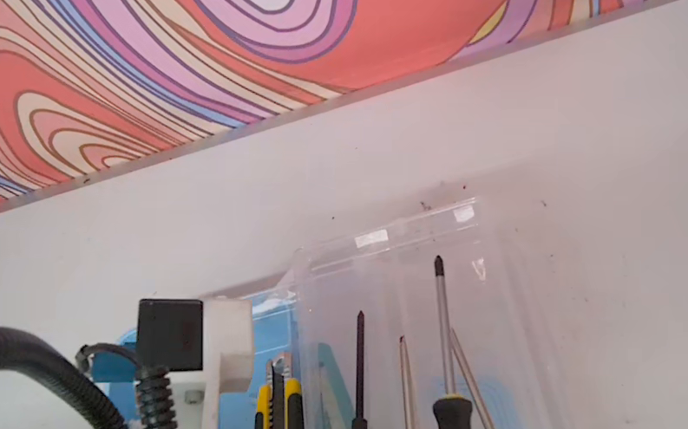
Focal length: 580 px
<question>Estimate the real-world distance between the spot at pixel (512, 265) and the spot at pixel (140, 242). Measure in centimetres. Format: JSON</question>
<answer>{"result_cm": 38.4}</answer>
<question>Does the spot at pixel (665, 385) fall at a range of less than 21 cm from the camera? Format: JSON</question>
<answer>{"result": false}</answer>
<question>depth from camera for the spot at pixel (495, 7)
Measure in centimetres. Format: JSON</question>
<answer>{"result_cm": 61.5}</answer>
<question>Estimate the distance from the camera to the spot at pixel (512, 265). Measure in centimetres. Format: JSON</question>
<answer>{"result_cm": 47.3}</answer>
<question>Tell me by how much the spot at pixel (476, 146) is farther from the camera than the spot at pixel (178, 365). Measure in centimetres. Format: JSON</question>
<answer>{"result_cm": 33.5}</answer>
